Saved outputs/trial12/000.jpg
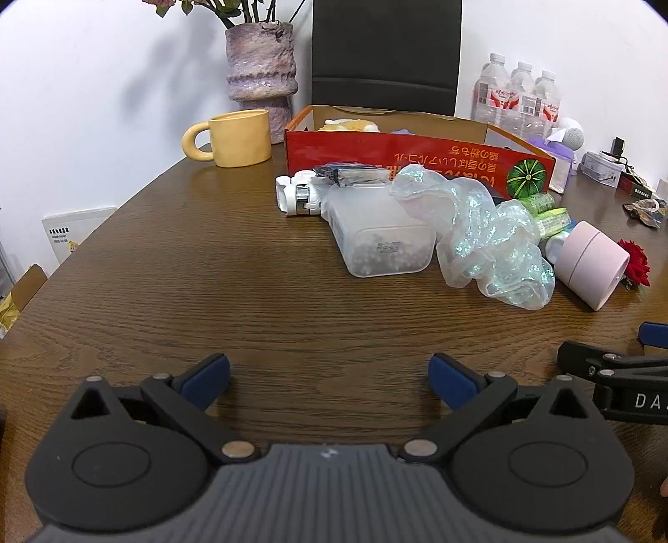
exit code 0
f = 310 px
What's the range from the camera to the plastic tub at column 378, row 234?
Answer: The plastic tub at column 378, row 234 sits about 0.200 m away.
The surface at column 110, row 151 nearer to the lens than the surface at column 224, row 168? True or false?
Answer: False.
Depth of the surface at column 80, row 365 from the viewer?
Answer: Roughly 0.150 m from the viewpoint.
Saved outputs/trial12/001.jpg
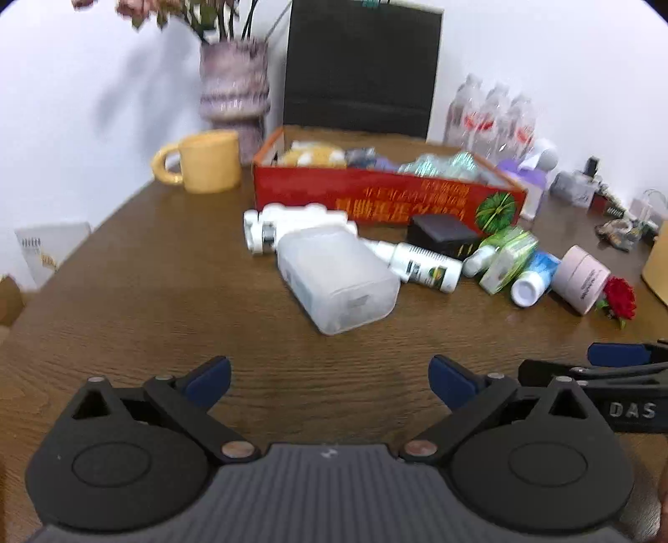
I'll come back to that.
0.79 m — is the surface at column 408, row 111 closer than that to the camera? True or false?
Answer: True.
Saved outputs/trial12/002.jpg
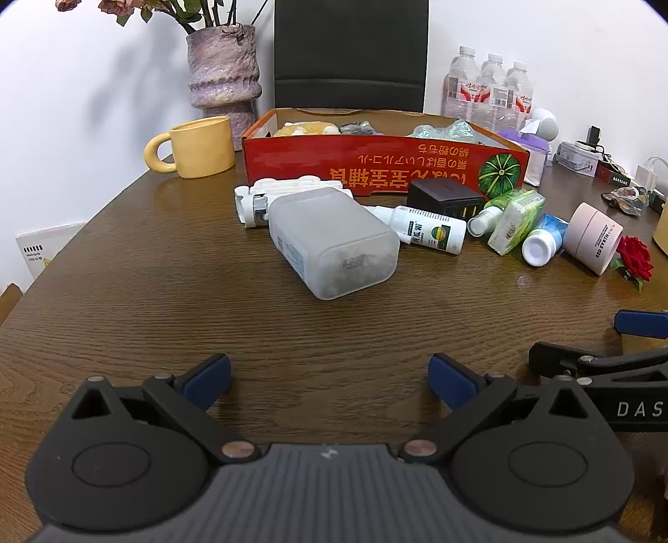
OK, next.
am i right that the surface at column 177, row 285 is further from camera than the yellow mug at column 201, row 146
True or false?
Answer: False.
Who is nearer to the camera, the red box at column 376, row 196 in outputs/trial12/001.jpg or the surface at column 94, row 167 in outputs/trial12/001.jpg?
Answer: The red box at column 376, row 196 in outputs/trial12/001.jpg.
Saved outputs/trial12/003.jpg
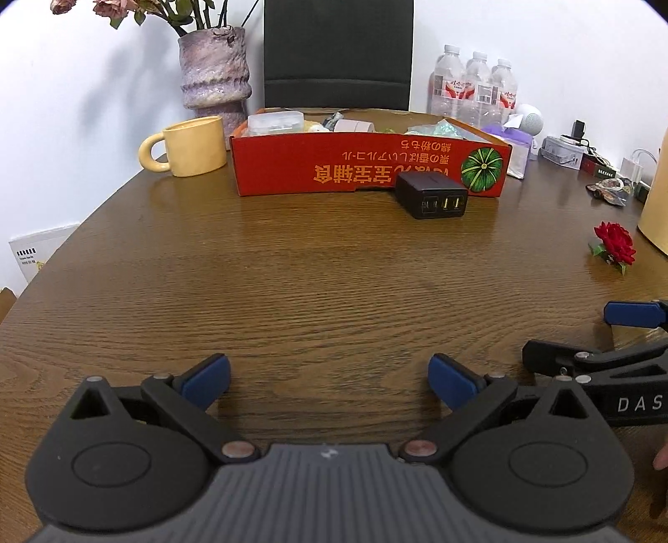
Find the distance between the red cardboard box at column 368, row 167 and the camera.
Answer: Its depth is about 0.327 m.
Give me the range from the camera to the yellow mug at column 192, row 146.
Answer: It's about 0.390 m away.
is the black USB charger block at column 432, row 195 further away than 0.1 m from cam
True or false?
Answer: True.
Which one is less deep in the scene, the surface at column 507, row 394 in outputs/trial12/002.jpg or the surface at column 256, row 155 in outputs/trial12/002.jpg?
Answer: The surface at column 507, row 394 in outputs/trial12/002.jpg is closer to the camera.
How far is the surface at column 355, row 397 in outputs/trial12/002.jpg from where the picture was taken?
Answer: Depth: 0.146 m.
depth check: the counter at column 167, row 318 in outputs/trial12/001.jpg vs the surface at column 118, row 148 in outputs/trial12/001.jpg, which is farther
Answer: The surface at column 118, row 148 in outputs/trial12/001.jpg lies farther out.
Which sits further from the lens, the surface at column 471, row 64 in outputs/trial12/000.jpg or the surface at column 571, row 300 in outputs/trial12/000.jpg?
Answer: It would be the surface at column 471, row 64 in outputs/trial12/000.jpg.
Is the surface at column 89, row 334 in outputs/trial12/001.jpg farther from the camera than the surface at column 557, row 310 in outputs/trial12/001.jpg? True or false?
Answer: False.
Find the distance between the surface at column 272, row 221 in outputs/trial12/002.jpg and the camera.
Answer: 0.224 m.
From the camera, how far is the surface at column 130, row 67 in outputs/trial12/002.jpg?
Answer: Approximately 0.459 m.
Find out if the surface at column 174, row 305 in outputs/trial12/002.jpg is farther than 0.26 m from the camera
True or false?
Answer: False.
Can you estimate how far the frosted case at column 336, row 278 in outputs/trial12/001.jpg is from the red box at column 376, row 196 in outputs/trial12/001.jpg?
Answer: The distance is about 0.157 m.
